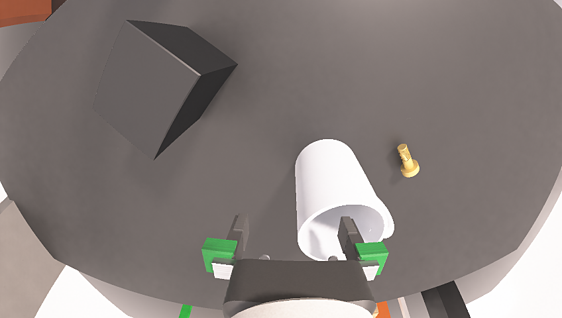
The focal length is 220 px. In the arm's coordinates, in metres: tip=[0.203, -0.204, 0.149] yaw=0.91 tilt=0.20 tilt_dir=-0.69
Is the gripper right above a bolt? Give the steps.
Bolt: pixel (408, 164)
Going straight down, the gripper lands at: (292, 158)
Gap right in the image ~ 0.132 m
Gap up in the image ~ 0.009 m (measured in the arm's xy plane; from this camera angle, the point appears below the landing spot)
Image right, in the arm's axes = (cos(yaw), sin(yaw)) = (cos(0.91), sin(0.91)) = (0.614, 0.790)
Image up, in the arm's axes = (-sin(yaw), cos(yaw)) = (-0.790, 0.614)
Move = gap right * image right + gap up * image up = 0.132 * (0.614, 0.790) + 0.009 * (-0.790, 0.614) = (0.074, 0.110) m
New position = tip + move = (0.203, -0.204) + (0.074, 0.110) = (0.277, -0.094) m
Length of the move = sqrt(0.074**2 + 0.110**2) = 0.133 m
Lined up (within 0.02 m)? 0.133 >= 0.02, so no
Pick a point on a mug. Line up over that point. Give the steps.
Mug: pixel (333, 187)
Going straight down, the gripper lands at: (292, 158)
Gap right in the image ~ 0.026 m
Gap up in the image ~ 0.024 m (measured in the arm's xy plane; from this camera angle, the point appears below the landing spot)
Image right, in the arm's axes = (cos(yaw), sin(yaw)) = (cos(0.91), sin(0.91)) = (0.614, 0.790)
Image up, in the arm's axes = (-sin(yaw), cos(yaw)) = (-0.790, 0.614)
Move = gap right * image right + gap up * image up = 0.026 * (0.614, 0.790) + 0.024 * (-0.790, 0.614) = (-0.003, 0.035) m
New position = tip + move = (0.203, -0.204) + (-0.003, 0.035) = (0.200, -0.169) m
Length of the move = sqrt((-0.003)**2 + 0.035**2) = 0.035 m
Lined up already (within 0.02 m)? 0.035 >= 0.02, so no
